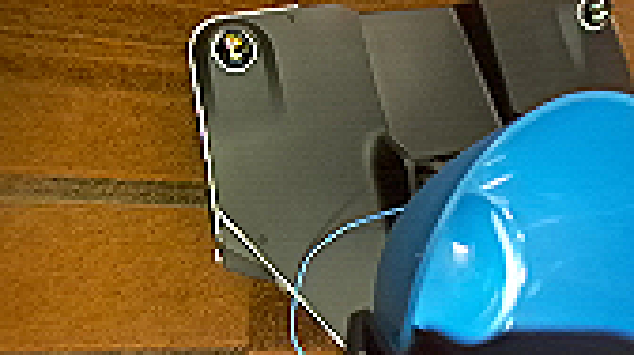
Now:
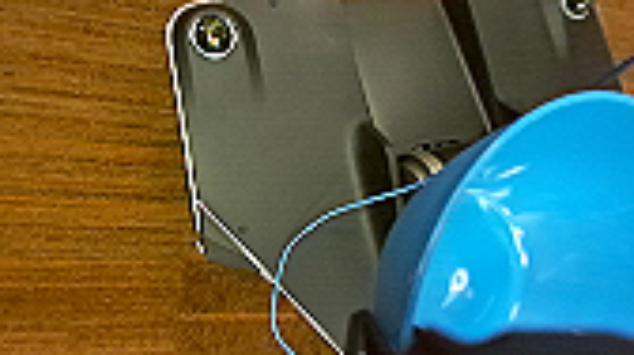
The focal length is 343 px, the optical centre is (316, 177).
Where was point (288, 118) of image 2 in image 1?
[307, 130]
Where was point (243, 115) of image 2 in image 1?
[262, 126]
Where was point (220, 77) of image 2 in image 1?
[241, 91]
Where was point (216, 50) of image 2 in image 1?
[238, 65]
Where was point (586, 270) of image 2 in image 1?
[621, 293]
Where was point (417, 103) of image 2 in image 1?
[433, 114]
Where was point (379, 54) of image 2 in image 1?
[395, 65]
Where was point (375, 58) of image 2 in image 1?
[391, 69]
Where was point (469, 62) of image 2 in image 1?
[484, 70]
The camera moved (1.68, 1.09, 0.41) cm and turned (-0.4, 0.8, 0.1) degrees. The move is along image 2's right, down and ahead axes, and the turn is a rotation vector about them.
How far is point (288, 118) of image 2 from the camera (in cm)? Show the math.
In image 1: (307, 130)
Lens distortion: small
Corrected for the turn = (307, 130) rotated by (0.4, -0.8, -0.1) degrees = (302, 128)
Parallax in x = 302 − 288 = 14 px
Pixels from centre = 302 − 316 = -14 px
Depth = (focal length × move right − pixels from centre × move ahead) / parallax = (343 × 1.68 − (-14) × 0.41) / 14 = (576.24 − (-5.74)) / 14 = 581.98 / 14 = 41.6 cm
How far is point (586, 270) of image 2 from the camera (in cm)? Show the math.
In image 1: (621, 293)
Lens distortion: small
Corrected for the turn = (621, 293) rotated by (0.4, -0.8, -0.1) degrees = (612, 288)
Parallax in x = 612 − 586 = 26 px
Pixels from centre = 612 − 316 = 296 px
Depth = (focal length × move right − pixels from centre × move ahead) / parallax = (343 × 1.68 − 296 × 0.41) / 26 = (576.24 − 121.36) / 26 = 454.88 / 26 = 17.5 cm
